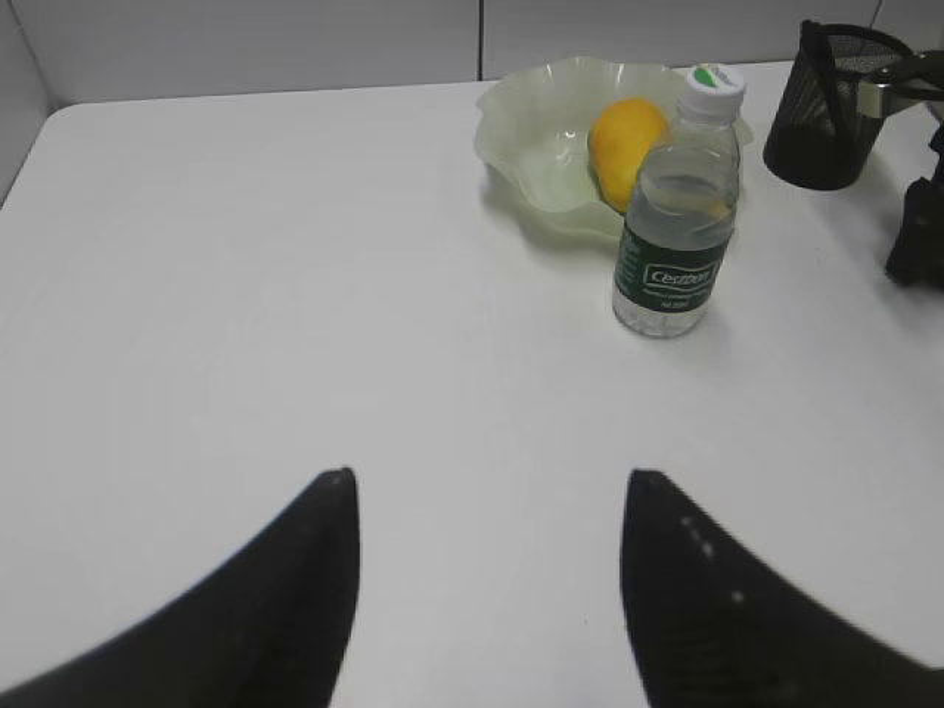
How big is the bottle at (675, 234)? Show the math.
True size ≈ 16.7 cm
Endpoints: (647, 333), (724, 67)
Apparent size = √((724 - 647)² + (333 - 67)²) = 277 px
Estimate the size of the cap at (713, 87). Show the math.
True size ≈ 2.9 cm
Endpoints: (706, 121), (718, 65)
Apparent size = √((718 - 706)² + (121 - 65)²) = 57 px
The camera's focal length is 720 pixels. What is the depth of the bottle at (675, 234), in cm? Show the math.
Distance from the camera = focal length × true size / apparent size = 720 × 16.7 / 277 = 43.4 cm
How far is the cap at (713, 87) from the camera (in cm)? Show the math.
Distance from the camera = focal length × true size / apparent size = 720 × 2.9 / 57 = 36.6 cm
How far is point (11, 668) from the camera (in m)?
0.330
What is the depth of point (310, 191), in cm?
58.4
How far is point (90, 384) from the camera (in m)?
0.444
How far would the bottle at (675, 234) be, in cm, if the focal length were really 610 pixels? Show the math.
Distance from the camera = focal length × true size / apparent size = 610 × 16.7 / 277 = 36.8 cm
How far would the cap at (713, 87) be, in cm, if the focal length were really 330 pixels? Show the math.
Distance from the camera = focal length × true size / apparent size = 330 × 2.9 / 57 = 16.8 cm
